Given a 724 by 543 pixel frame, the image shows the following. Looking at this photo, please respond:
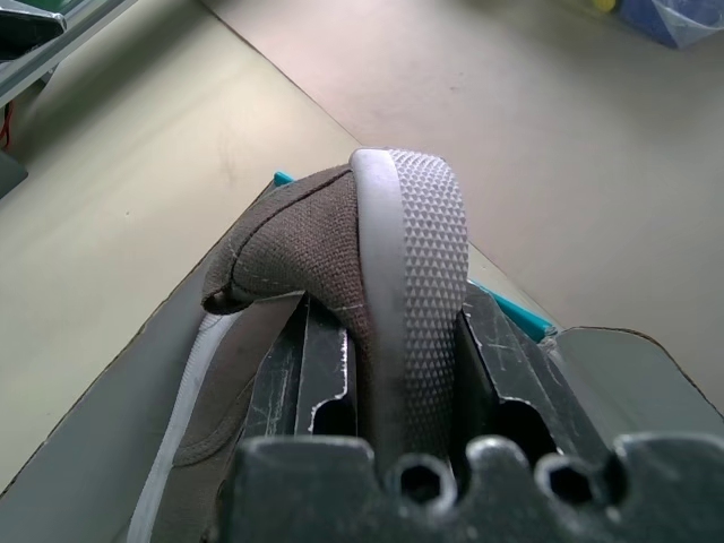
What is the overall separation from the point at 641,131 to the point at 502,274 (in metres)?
0.125

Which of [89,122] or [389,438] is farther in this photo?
[89,122]

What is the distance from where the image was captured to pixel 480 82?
0.301 metres

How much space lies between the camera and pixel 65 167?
324 millimetres

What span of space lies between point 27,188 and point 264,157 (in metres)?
0.177

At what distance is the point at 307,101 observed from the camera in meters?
0.324

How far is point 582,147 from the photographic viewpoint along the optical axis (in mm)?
268

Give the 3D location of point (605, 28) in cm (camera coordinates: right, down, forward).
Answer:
(16.6, -16.5, 29.6)

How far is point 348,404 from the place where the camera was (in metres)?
0.060

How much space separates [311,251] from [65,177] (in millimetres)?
326

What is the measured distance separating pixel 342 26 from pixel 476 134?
0.152 m

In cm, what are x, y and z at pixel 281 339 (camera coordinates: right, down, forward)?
(-1.2, 1.0, 7.1)

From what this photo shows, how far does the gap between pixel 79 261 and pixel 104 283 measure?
27 millimetres

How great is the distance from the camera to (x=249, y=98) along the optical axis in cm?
33.5

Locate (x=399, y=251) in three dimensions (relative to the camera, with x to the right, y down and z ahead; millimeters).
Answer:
(7, -4, 72)

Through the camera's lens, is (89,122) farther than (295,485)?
Yes

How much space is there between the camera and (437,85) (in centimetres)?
30.7

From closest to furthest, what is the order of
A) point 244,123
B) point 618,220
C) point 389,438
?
1. point 389,438
2. point 618,220
3. point 244,123

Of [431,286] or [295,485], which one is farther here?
[431,286]

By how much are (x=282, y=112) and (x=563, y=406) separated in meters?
0.308

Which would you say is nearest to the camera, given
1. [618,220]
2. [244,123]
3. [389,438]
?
[389,438]

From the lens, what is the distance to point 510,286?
24.0 centimetres

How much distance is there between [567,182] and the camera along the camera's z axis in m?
0.260
